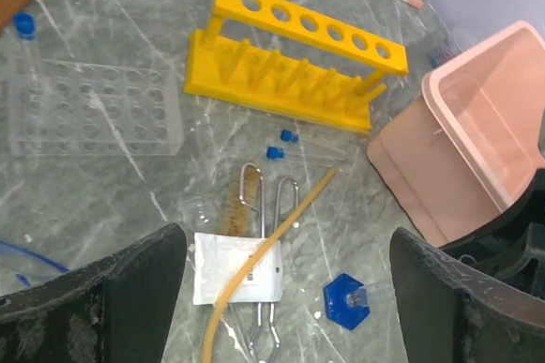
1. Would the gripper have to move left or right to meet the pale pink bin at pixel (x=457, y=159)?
That's right.
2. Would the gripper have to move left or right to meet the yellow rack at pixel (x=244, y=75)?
That's left.
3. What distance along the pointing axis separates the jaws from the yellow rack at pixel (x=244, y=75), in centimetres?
30.0cm.
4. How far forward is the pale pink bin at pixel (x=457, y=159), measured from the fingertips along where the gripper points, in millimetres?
Approx. 190mm.
